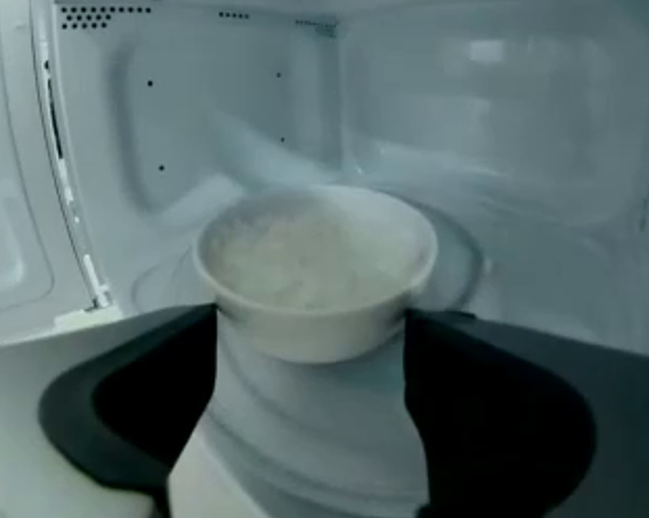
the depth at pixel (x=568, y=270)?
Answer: 172 mm
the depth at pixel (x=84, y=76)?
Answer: 132 mm
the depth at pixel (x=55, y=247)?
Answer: 167 mm
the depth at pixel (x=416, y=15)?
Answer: 214 mm
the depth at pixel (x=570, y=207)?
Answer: 199 mm
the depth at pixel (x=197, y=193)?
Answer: 234 mm
